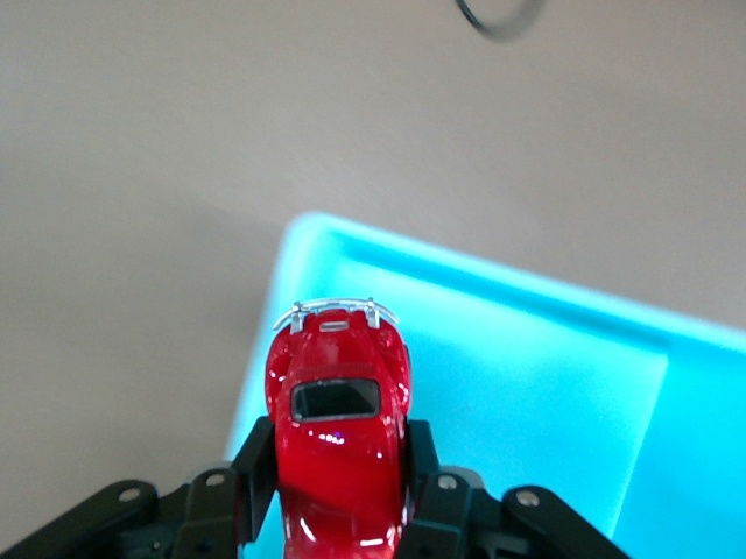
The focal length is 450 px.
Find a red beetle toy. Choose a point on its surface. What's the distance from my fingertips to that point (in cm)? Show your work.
Where the fingertips would meet: pixel (346, 445), depth ≈ 16.4 cm
Red beetle toy: pixel (338, 381), depth ≈ 13.0 cm
Forward = object depth − fingertip depth = 13.0 − 16.4 = -3.4 cm
Right of the fingertips ≈ 0.0 cm
Down from the fingertips ≈ -3.1 cm
Distance = √(forward² + right² + down²) = √((-3.4)² + 0.0² + (-3.1)²) = 4.6 cm
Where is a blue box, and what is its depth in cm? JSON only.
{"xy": [599, 398], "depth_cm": 28.8}
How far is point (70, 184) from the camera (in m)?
0.30
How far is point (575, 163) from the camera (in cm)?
28.7
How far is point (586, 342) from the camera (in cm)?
28.7
